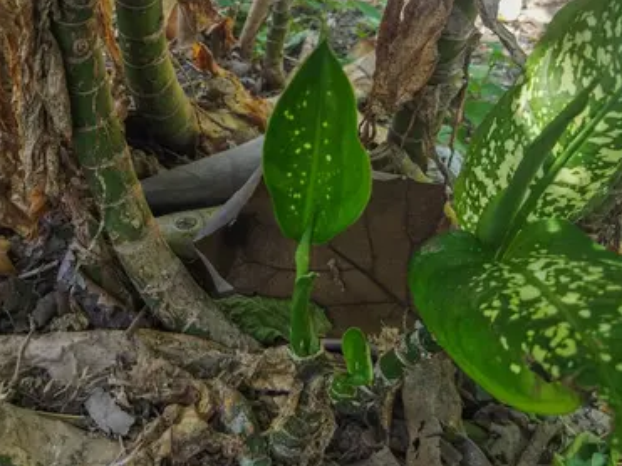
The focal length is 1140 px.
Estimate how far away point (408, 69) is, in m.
0.818
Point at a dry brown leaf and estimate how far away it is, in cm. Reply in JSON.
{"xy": [336, 262], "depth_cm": 82.4}
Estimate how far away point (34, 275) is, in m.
0.884
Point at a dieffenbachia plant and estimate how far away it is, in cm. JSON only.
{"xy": [314, 175], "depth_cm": 66.2}
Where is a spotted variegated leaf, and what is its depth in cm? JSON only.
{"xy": [609, 118], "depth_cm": 68.7}
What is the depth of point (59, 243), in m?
0.898
